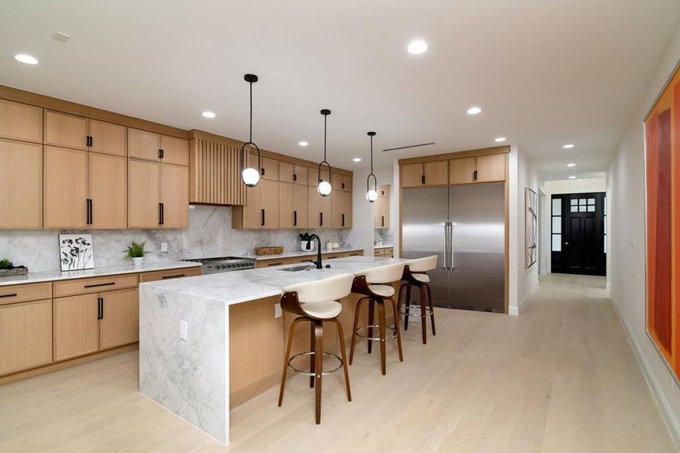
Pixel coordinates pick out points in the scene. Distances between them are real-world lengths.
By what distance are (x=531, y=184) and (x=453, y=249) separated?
2402 mm

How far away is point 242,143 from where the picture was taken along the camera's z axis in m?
5.31

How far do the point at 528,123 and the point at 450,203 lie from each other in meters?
1.90

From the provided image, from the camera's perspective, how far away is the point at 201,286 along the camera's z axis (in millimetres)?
2596

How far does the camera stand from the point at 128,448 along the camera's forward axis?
215 centimetres

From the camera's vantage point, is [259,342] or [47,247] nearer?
[259,342]

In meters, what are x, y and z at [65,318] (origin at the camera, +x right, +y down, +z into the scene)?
(-2.59, 0.87, 3.35)

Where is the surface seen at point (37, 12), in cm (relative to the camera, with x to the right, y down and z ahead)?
(-180, -127, 213)

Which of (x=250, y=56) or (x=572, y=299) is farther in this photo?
(x=572, y=299)

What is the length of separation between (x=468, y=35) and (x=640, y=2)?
0.91 metres

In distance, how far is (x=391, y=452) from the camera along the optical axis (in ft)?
6.87

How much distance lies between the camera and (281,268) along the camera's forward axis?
12.2ft

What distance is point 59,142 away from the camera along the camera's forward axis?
3.55 m

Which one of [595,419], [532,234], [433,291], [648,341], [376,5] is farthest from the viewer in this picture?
[532,234]

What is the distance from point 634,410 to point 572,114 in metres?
2.92

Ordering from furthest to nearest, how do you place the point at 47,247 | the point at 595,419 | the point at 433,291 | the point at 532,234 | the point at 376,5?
1. the point at 532,234
2. the point at 433,291
3. the point at 47,247
4. the point at 595,419
5. the point at 376,5

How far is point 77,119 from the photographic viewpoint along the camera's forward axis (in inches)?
145

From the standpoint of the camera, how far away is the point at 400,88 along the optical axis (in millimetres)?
3223

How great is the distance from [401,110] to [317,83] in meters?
1.11

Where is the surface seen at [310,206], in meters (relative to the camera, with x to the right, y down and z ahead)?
(-0.56, -0.37, 6.77)

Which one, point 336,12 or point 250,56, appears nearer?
point 336,12

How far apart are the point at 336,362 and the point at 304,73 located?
265 cm

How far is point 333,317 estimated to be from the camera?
8.54 feet
